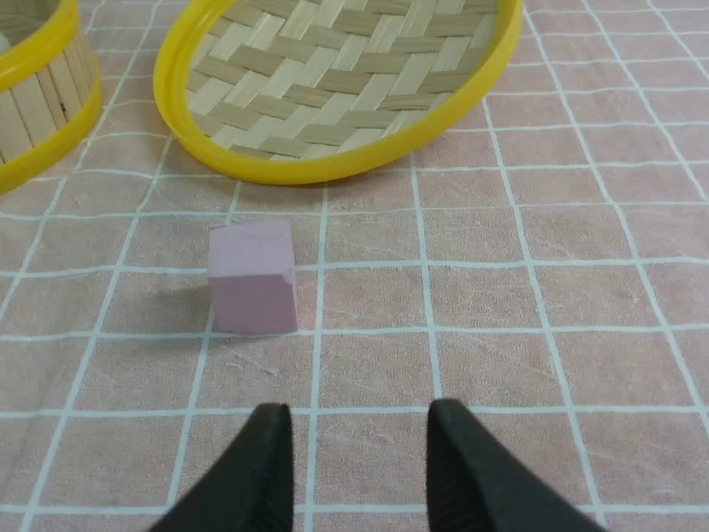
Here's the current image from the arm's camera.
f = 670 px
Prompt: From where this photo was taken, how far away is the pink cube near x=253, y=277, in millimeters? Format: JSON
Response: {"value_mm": 260}

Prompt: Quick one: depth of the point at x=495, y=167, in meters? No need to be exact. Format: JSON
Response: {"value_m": 0.37}

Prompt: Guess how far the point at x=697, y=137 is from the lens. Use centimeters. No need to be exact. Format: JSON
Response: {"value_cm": 39}

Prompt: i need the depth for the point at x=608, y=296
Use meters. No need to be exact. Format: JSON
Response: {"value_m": 0.30}

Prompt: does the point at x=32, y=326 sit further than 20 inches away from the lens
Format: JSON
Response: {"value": false}

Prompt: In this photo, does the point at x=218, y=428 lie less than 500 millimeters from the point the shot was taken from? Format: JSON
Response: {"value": true}

